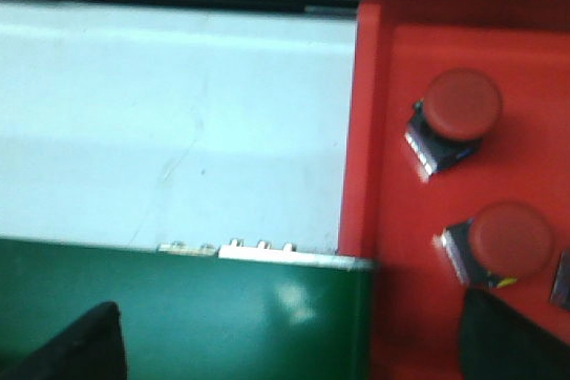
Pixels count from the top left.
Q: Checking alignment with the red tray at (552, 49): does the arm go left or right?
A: The answer is right.
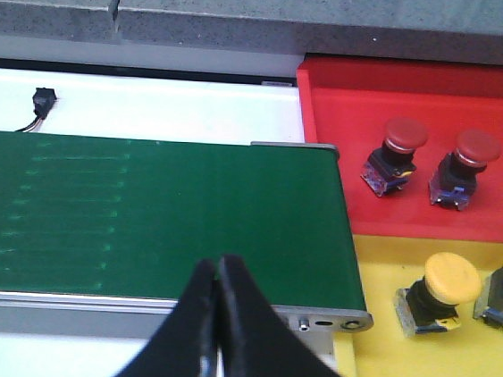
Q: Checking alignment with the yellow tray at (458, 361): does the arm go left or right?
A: The answer is right.
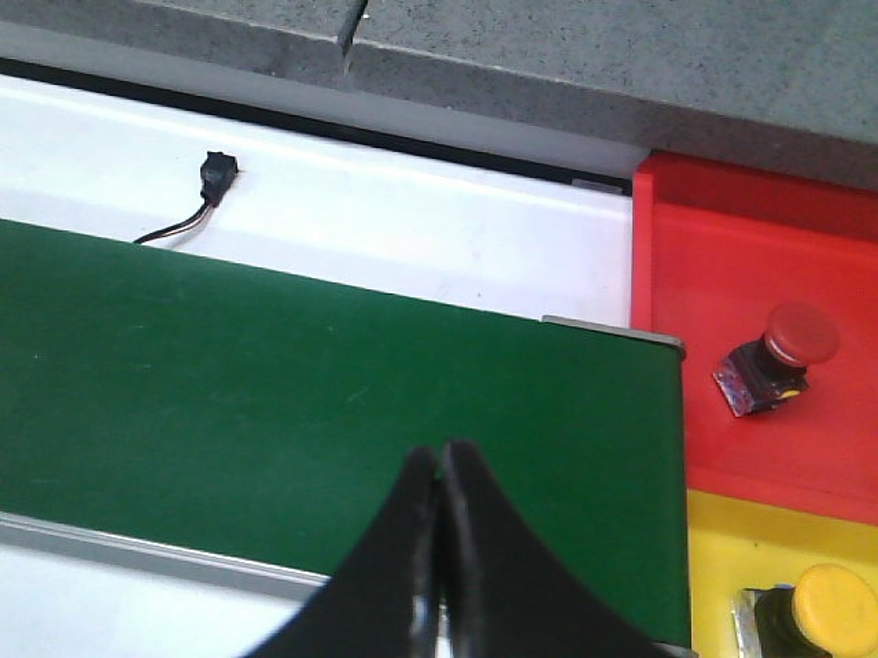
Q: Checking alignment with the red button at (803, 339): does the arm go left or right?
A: The answer is right.
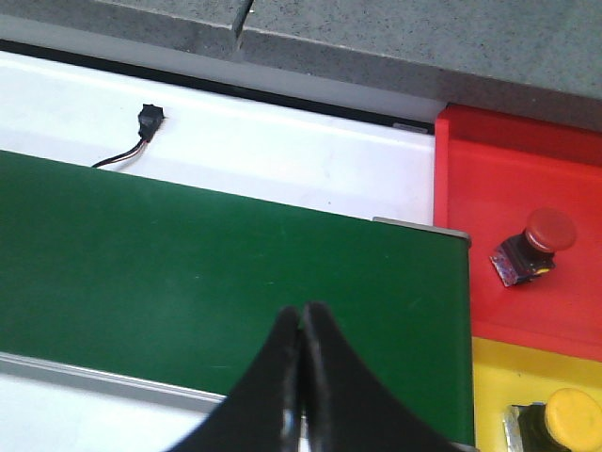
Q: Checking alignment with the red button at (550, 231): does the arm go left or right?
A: The answer is right.
